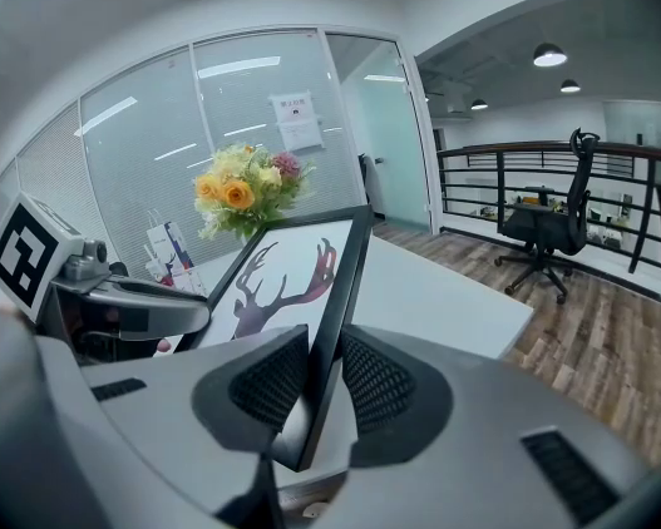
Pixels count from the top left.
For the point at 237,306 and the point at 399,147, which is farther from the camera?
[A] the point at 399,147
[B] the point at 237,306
[A]
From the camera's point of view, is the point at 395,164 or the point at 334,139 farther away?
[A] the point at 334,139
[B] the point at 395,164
[B]
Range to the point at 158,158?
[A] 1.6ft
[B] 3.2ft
[B]
